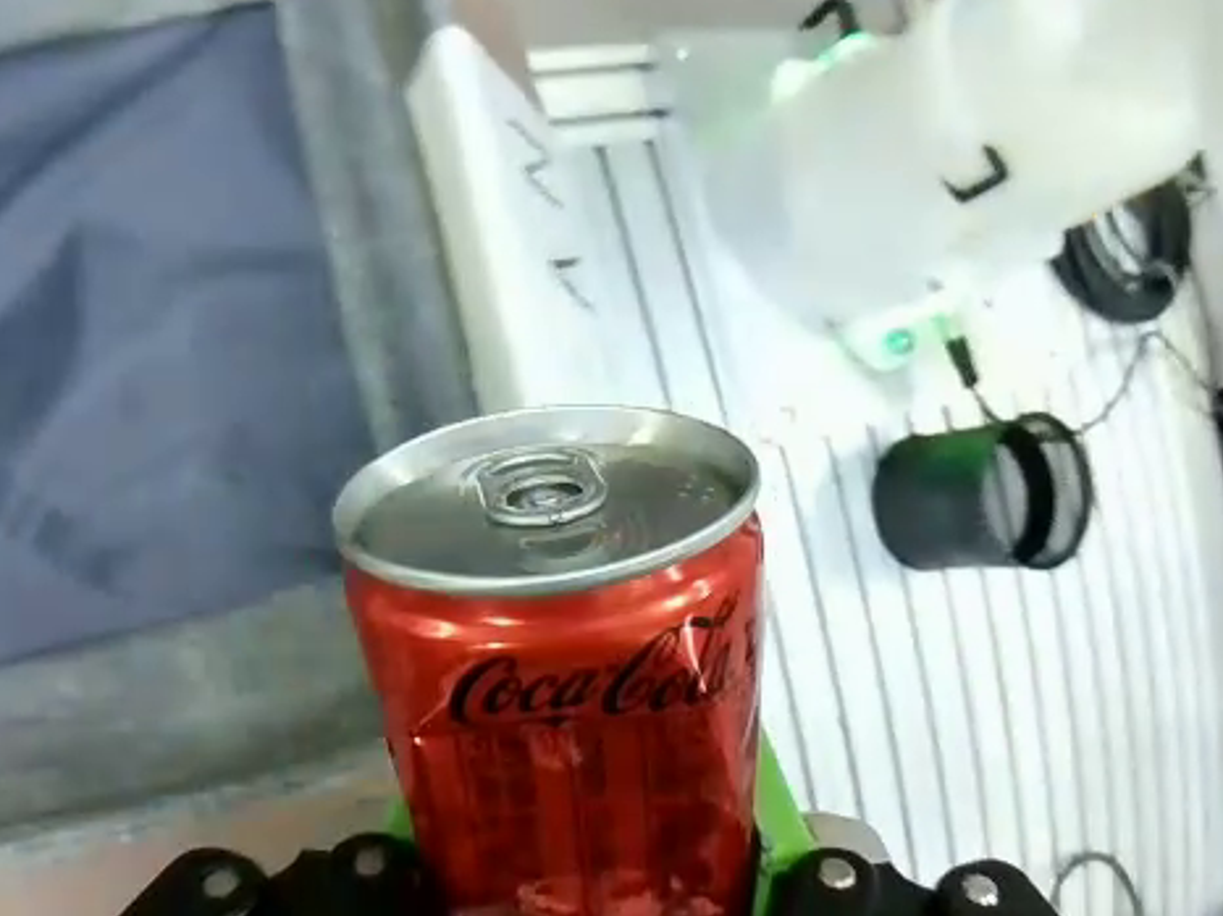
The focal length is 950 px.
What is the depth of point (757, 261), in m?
0.49
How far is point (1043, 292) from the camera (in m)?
0.57
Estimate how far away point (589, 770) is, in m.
0.10
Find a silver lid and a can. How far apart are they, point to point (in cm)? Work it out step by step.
Silver lid: at (557, 499), depth ≈ 11.0 cm
Can: at (557, 570), depth ≈ 9.4 cm
Difference across the image ≈ 0.7 cm
Depth difference = 11.0 - 9.4 = 1.6 cm
Distance = sqrt(difference across the image^2 + depth difference^2) = sqrt(0.7^2 + 1.6^2) = 1.7 cm
